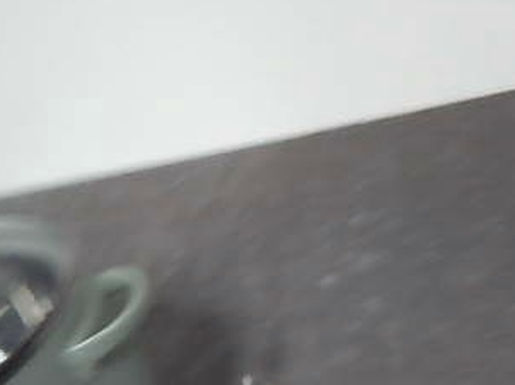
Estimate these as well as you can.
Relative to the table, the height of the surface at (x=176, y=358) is 0.0 cm.
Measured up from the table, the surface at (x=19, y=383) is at 12.4 cm.
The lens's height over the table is 33.7 cm.
